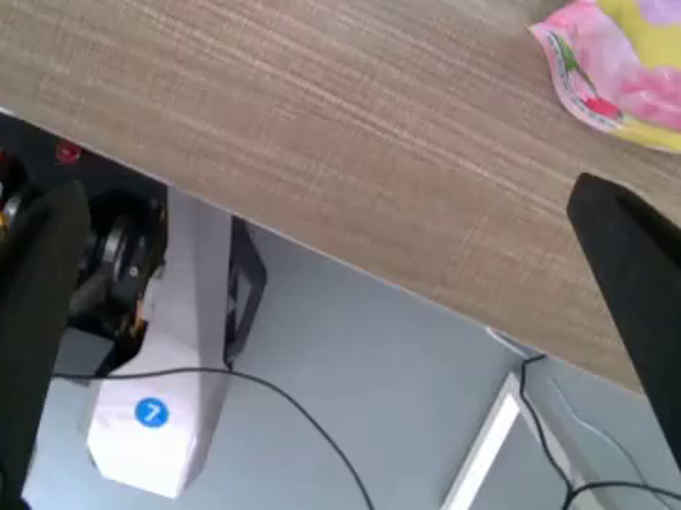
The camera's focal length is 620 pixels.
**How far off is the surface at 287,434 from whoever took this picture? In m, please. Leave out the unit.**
1.30

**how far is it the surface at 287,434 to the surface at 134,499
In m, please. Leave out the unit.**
0.36

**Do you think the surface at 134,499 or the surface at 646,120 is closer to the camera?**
surface at 646,120

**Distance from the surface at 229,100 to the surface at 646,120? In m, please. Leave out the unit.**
0.17

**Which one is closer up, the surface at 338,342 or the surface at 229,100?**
surface at 229,100

